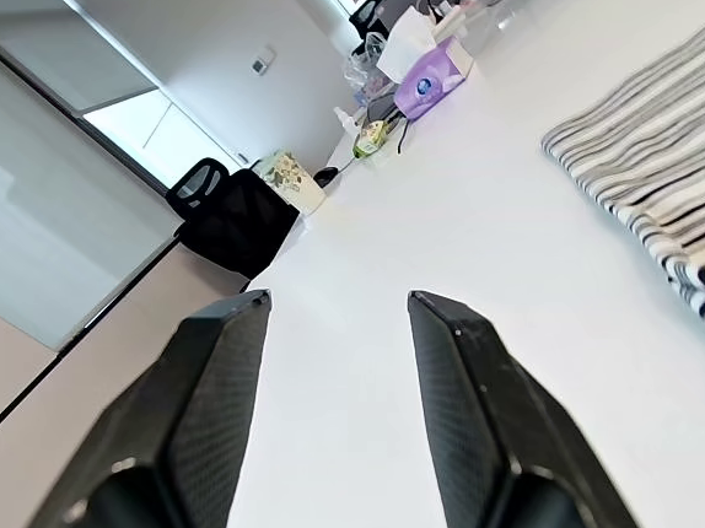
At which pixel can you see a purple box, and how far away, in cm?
[434,80], 68.1 cm

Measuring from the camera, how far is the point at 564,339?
0.602ft

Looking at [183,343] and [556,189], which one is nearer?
[183,343]

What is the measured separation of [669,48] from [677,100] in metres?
0.078

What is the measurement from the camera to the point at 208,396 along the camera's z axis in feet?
0.204

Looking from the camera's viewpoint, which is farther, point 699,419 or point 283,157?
point 283,157

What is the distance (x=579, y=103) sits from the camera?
0.331 metres

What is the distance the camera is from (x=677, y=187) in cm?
18.9

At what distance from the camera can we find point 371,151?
0.832m

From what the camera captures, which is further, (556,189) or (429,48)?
(429,48)

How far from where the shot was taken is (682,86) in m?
0.248

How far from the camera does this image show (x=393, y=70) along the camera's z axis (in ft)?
2.482

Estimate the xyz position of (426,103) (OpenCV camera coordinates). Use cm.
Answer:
(13.8, -29.6, 70.8)

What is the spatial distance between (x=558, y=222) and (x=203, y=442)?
25.2 centimetres

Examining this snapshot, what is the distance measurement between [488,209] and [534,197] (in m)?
0.042

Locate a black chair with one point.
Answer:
(231, 215)

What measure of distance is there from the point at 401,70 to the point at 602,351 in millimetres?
714

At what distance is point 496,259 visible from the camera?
26.5 centimetres

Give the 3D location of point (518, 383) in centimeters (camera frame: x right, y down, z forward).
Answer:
(2.7, 2.0, 6.0)
